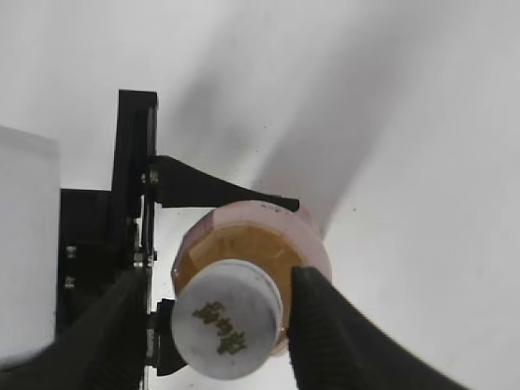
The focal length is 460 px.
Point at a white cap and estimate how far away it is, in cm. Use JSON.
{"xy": [227, 312], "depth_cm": 12.6}
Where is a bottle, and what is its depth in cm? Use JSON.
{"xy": [261, 250], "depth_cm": 16.6}
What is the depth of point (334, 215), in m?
0.335
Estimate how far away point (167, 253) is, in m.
0.359
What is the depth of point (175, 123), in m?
0.352
